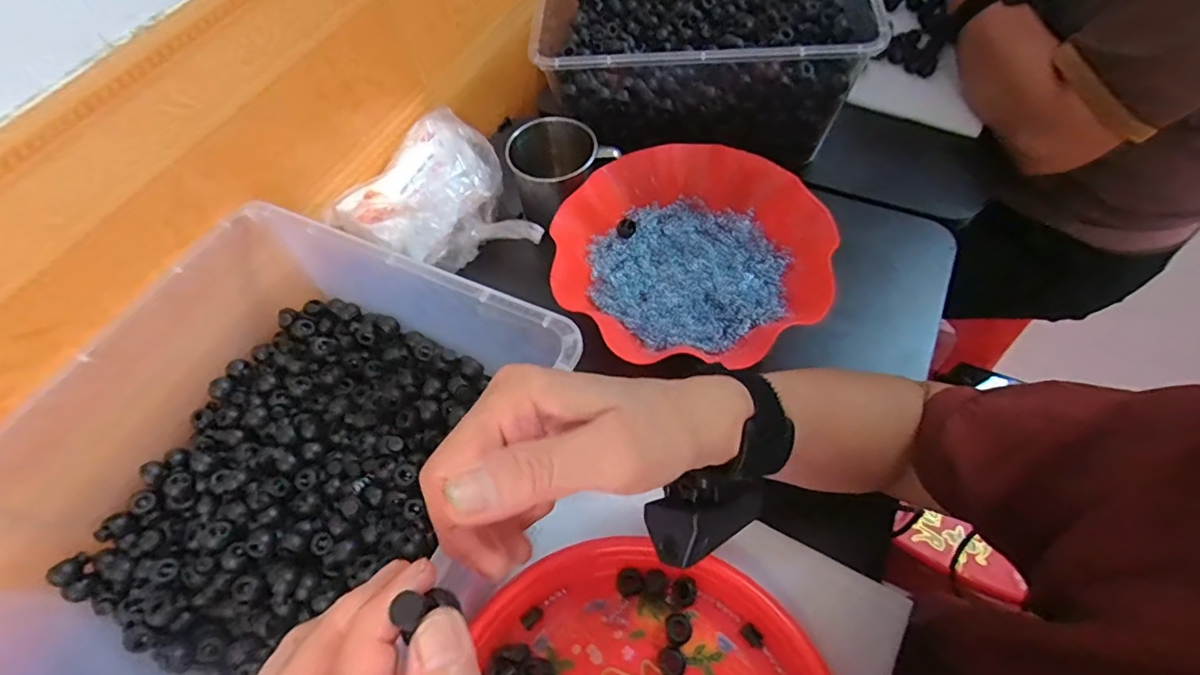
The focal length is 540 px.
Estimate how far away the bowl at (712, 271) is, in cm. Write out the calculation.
Endpoints: (552, 237), (841, 238)
Physical size ≈ 24.9 cm
Size in the image = √((841 − 552)² + (238 − 237)²) = 289 px
Depth = focal length × physical size ÷ size in the image = 540 × 24.9 ÷ 289 = 46.5 cm
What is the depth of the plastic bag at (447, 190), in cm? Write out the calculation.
Endpoints: (415, 122), (538, 243)
Physical size ≈ 16.1 cm
Size in the image = √((538 − 415)² + (243 − 122)²) = 173 px
Depth = focal length × physical size ÷ size in the image = 540 × 16.1 ÷ 173 = 50.3 cm
